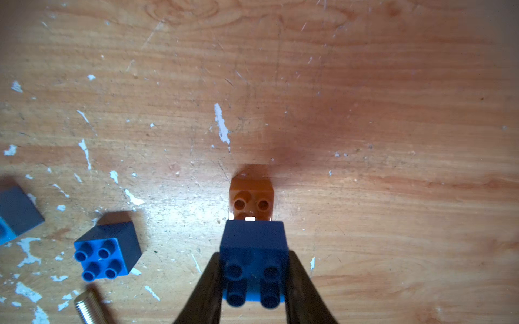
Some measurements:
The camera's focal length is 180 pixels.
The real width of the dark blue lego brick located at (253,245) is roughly 3.0 centimeters.
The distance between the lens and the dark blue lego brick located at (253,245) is 8.3 centimeters.
